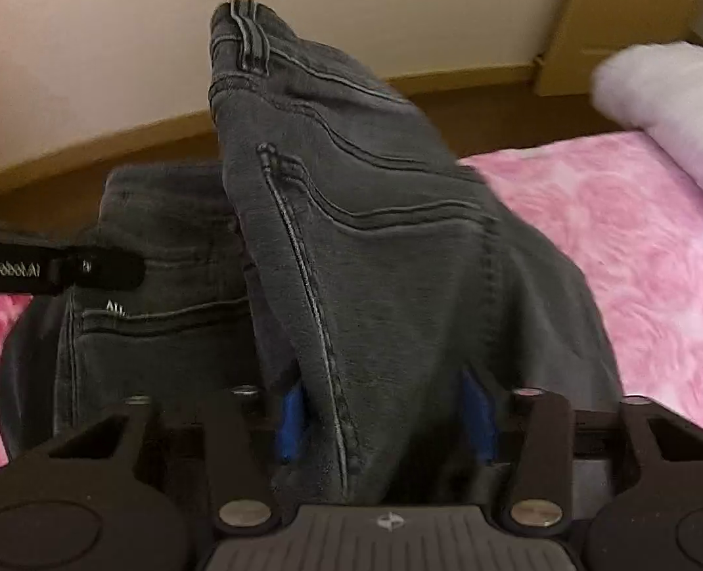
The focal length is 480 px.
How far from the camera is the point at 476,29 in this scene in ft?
4.275

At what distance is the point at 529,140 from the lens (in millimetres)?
1388

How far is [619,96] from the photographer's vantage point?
0.658 metres

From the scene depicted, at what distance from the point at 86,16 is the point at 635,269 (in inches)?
45.74

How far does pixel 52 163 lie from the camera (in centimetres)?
112.3

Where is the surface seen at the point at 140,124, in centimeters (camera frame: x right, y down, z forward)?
(-57.6, -42.2, 116.7)

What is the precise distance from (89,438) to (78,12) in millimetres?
1132

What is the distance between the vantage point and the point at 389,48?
4.153ft

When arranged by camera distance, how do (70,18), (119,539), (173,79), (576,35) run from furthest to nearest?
(576,35), (173,79), (70,18), (119,539)

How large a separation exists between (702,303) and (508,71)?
1.255 m

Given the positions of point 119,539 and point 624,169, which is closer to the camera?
point 119,539

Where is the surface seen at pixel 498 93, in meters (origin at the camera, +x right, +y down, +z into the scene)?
(0.494, -0.651, 1.499)

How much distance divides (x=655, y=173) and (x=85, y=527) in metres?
0.748

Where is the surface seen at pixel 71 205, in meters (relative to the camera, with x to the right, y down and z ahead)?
(-0.746, -0.197, 1.115)

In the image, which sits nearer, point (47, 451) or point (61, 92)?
point (47, 451)

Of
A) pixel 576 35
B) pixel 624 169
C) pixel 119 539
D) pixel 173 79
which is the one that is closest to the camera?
pixel 119 539

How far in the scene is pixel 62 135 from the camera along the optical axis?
1076 millimetres

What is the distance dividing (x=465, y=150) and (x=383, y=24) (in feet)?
1.414

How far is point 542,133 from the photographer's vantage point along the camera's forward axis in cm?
141.7

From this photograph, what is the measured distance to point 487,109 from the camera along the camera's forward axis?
1441mm

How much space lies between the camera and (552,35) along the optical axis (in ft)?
4.462

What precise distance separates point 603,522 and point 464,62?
1581 millimetres

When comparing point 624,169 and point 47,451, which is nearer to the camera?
point 47,451
